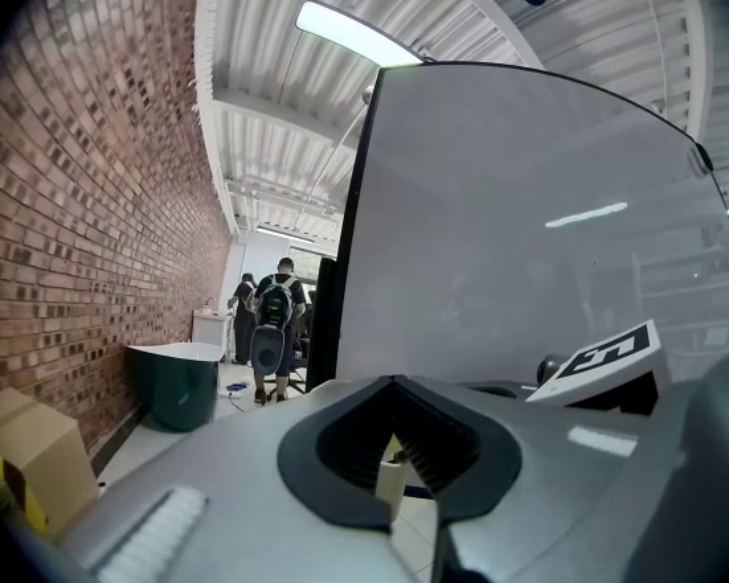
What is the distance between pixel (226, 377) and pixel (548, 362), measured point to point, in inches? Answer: About 128.8 in.
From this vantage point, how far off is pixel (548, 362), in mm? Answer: Roughly 103 mm from the viewpoint.
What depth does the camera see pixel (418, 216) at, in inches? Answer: I'd say 10.5 in.
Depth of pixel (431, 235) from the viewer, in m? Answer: 0.255 m.
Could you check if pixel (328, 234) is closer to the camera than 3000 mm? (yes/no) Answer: No.
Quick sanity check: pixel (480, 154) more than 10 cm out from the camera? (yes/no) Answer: Yes.
